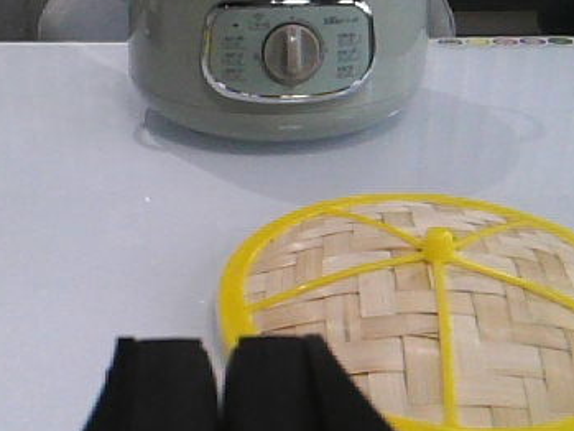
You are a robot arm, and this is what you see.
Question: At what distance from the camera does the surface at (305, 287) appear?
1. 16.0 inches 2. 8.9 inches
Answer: 1

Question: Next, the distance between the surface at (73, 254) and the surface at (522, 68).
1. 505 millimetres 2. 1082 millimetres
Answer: 1

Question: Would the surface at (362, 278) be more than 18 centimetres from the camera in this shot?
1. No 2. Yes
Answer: 2

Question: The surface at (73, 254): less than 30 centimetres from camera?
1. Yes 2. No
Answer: 2

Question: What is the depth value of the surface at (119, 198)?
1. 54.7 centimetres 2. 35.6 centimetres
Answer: 1

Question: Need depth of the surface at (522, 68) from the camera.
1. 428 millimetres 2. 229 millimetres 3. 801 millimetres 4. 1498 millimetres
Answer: 3

